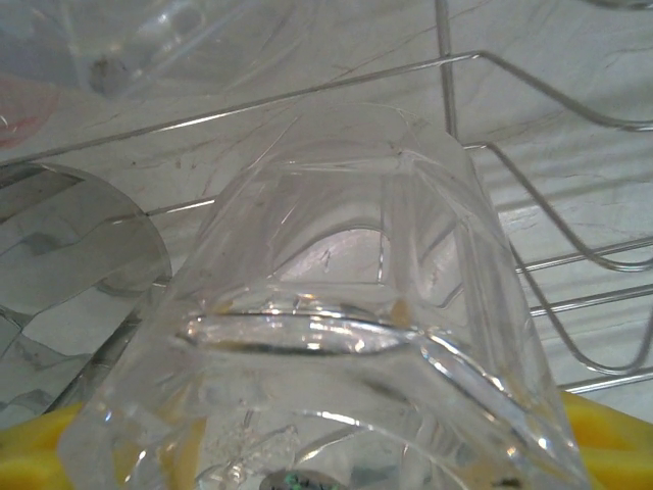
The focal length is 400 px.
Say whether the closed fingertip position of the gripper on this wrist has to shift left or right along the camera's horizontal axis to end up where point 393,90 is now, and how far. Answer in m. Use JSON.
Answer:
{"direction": "right", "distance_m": 0.028}

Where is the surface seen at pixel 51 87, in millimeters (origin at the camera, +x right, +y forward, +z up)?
(-105, 154, 62)

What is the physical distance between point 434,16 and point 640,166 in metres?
0.118

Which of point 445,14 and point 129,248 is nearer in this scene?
point 445,14

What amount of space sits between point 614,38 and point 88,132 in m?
0.213

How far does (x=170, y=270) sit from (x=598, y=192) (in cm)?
20.4

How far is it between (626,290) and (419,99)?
154 mm

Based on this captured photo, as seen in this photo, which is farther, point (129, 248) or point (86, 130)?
point (129, 248)

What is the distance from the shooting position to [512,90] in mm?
162

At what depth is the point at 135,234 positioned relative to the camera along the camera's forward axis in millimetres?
182

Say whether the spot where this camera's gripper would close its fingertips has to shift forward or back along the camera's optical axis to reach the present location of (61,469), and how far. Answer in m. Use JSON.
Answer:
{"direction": "back", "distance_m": 0.037}

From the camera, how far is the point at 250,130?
0.165m

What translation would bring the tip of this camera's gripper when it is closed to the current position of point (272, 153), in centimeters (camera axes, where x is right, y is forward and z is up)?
(-2.0, 7.1, 7.3)

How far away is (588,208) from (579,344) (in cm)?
8.4

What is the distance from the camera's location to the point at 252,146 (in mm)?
168

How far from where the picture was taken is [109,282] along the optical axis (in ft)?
0.632

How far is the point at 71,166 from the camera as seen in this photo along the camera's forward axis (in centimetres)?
16.8

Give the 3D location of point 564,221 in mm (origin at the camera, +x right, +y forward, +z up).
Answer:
(116, 190, 12)

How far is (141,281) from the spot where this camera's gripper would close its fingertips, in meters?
0.135

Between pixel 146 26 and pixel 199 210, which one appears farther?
pixel 199 210

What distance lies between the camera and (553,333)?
219 mm

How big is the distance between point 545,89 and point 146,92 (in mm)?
161

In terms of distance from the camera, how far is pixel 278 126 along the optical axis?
164 millimetres

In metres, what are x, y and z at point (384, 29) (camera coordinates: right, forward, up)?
(0.024, 0.150, 0.082)

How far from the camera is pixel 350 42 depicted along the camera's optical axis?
0.152m
